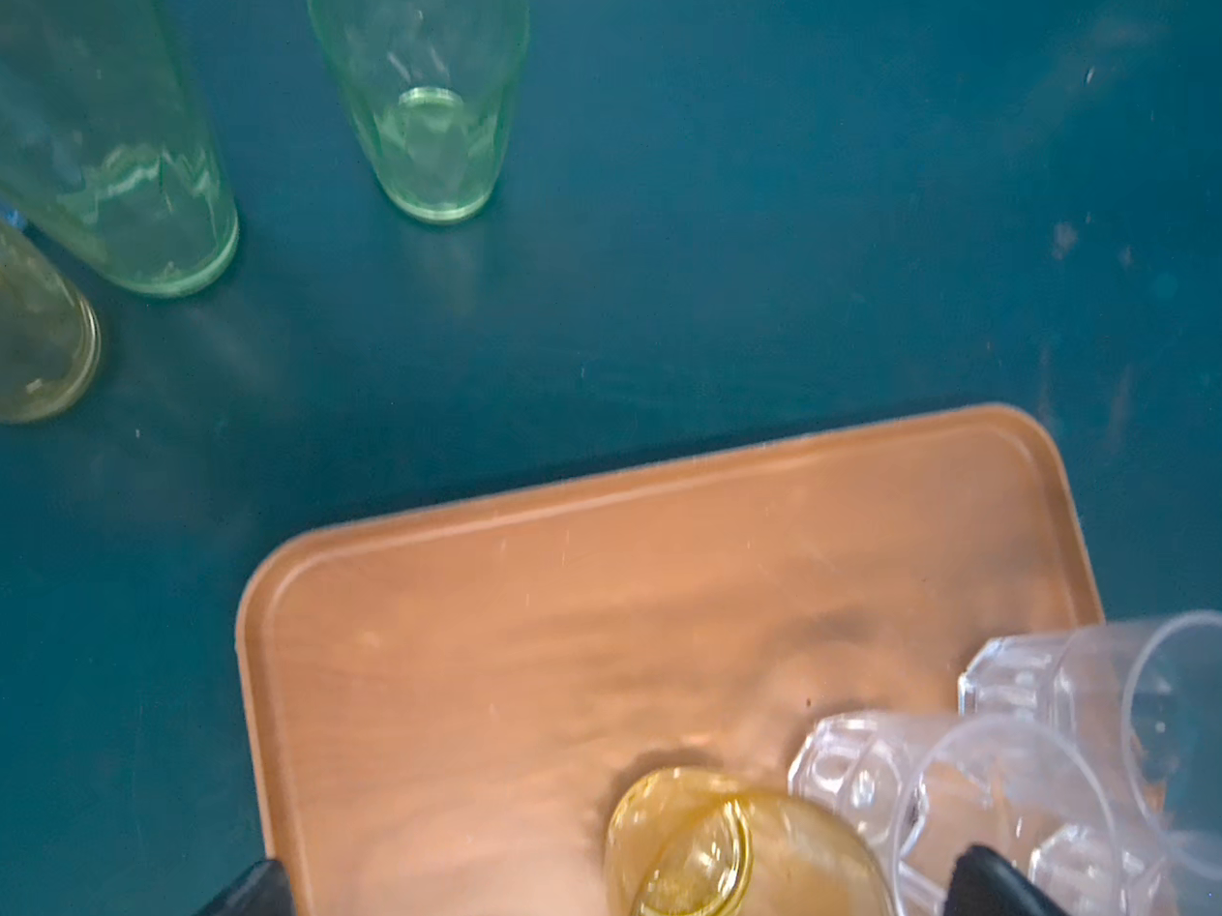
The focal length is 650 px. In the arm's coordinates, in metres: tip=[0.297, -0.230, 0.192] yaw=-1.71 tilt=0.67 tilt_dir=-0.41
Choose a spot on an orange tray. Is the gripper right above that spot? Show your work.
Orange tray: pixel (491, 654)
Going straight down, the gripper lands at: (521, 724)
Offset right in the image ≈ -0.013 m
Offset up in the image ≈ 0.026 m
Image right, in the arm's axes = (cos(yaw), sin(yaw)) = (cos(-1.71), sin(-1.71)) = (-0.139, -0.990)
Image up, in the arm's axes = (-sin(yaw), cos(yaw)) = (0.990, -0.139)
Move = offset right × image right + offset up × image up = -0.013 × (-0.139, -0.990) + 0.026 × (0.990, -0.139) = (0.028, 0.009) m
New position = tip + move = (0.297, -0.230) + (0.028, 0.009) = (0.325, -0.221) m
Length of the move = √(0.028² + 0.009²) = 0.029 m
Lined up (within 0.02 m)? 0.029 ≥ 0.02, so no
